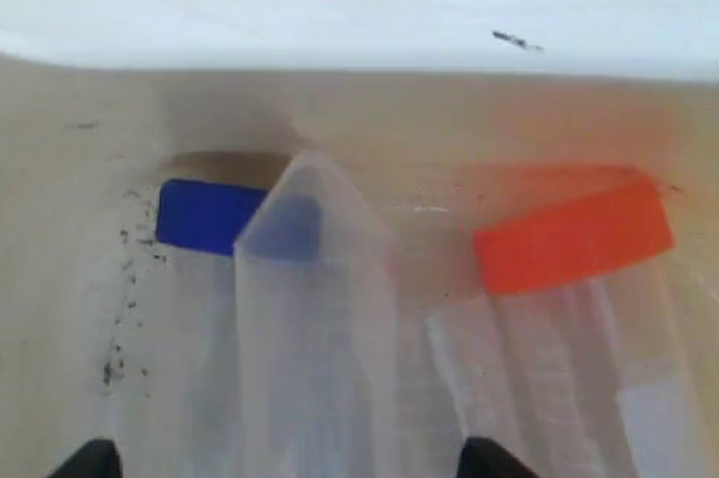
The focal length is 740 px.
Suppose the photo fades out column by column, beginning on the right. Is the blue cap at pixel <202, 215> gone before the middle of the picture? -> No.
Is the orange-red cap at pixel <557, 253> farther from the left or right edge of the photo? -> Left.
